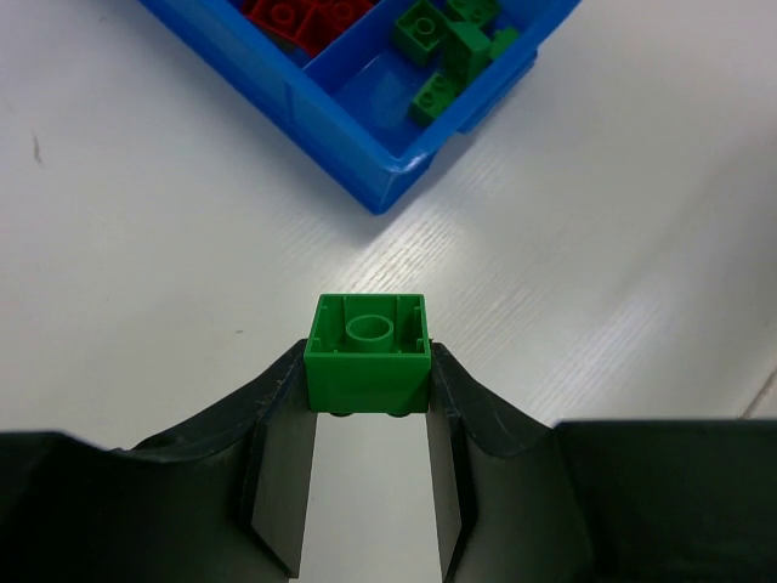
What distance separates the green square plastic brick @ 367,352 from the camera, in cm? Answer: 13.2 centimeters.
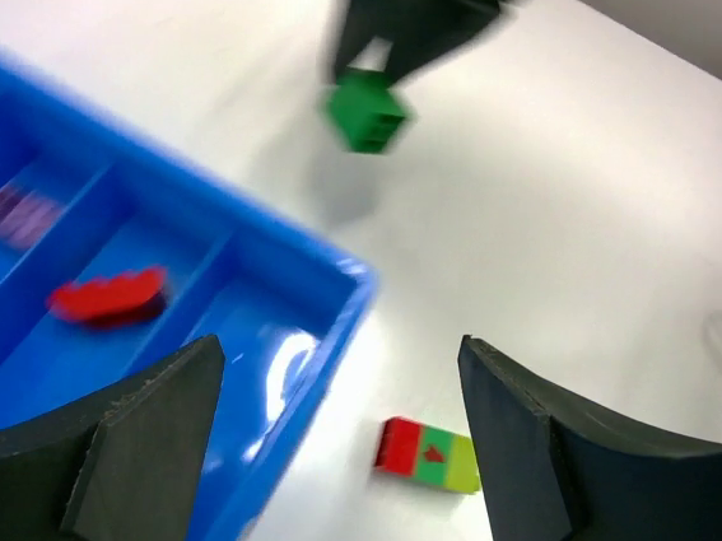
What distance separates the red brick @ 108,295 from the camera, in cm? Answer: 29.0 centimeters.
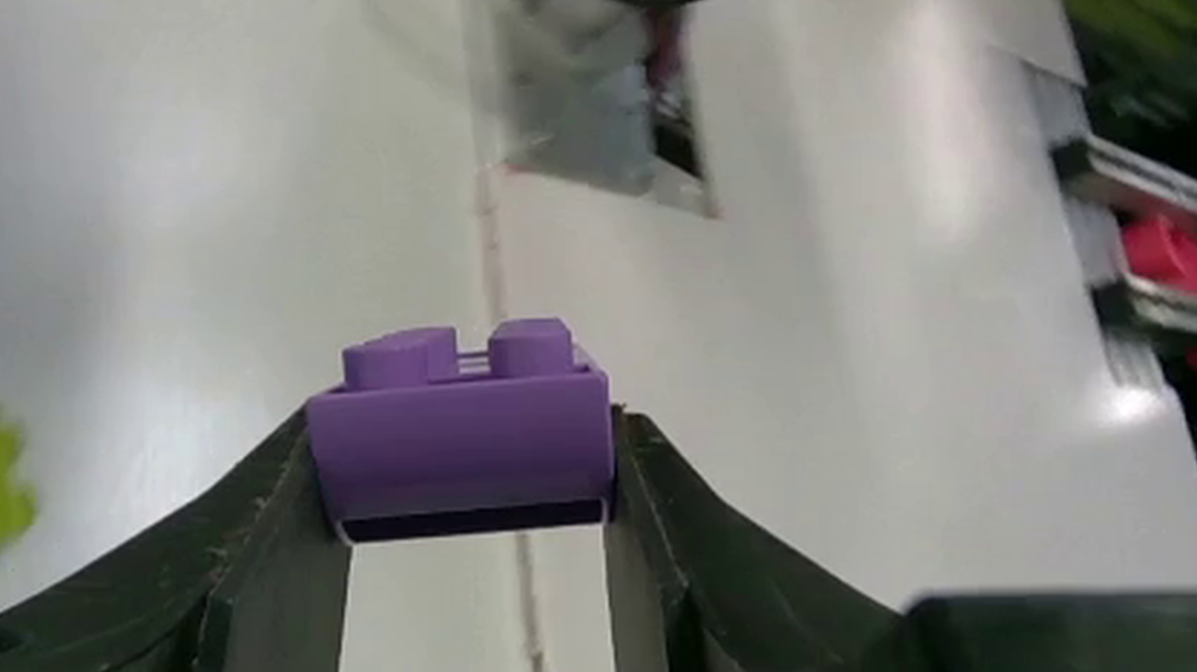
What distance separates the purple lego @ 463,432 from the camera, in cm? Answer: 12.3 centimeters.
